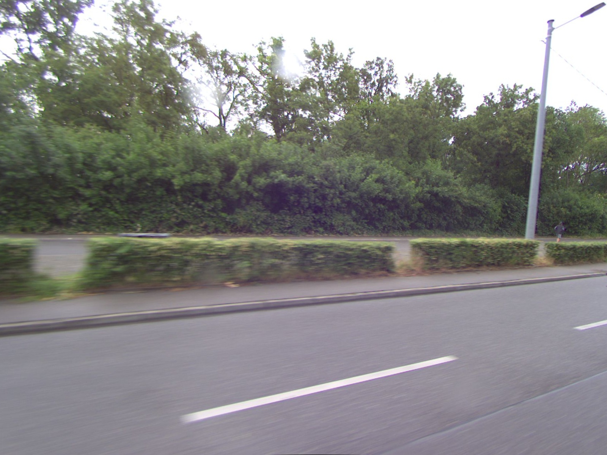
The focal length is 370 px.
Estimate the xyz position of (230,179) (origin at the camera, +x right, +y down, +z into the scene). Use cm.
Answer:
(-453, -289, 2350)

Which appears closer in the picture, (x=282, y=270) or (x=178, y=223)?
(x=282, y=270)

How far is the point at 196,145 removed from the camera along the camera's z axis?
76.5ft

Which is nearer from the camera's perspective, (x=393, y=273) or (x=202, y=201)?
(x=393, y=273)

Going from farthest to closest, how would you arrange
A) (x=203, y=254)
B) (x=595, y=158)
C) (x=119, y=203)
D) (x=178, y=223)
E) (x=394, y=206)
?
1. (x=595, y=158)
2. (x=394, y=206)
3. (x=178, y=223)
4. (x=119, y=203)
5. (x=203, y=254)

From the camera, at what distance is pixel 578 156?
52077mm

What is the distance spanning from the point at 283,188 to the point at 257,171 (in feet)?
7.02

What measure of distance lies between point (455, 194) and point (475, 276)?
89.1 feet

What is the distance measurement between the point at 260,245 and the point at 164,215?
55.1 ft

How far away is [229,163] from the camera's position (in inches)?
978

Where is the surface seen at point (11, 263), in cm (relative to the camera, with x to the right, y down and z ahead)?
(-473, 57, 625)

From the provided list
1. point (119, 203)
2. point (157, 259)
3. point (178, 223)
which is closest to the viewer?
point (157, 259)

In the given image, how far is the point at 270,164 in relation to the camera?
84.5 feet

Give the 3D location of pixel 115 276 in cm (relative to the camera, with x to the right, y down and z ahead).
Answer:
(-350, 88, 712)

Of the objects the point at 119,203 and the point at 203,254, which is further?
the point at 119,203

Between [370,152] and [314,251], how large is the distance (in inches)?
1150

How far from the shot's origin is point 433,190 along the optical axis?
34.6m

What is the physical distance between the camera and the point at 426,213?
1405 inches

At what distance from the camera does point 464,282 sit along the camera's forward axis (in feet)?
30.5

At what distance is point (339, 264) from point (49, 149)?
737 inches

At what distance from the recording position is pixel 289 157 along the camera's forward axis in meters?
25.3

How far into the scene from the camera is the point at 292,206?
89.2 feet

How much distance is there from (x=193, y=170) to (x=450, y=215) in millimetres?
26392
